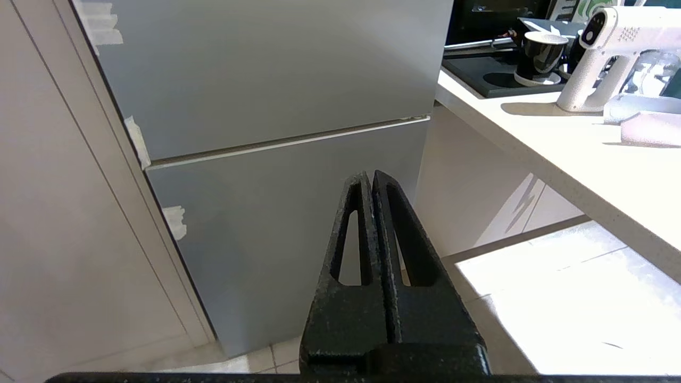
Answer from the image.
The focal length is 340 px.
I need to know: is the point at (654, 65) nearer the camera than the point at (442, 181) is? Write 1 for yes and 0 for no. 1
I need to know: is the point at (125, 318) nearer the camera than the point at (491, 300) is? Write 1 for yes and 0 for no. 1
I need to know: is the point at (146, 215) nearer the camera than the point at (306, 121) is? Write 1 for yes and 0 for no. 0
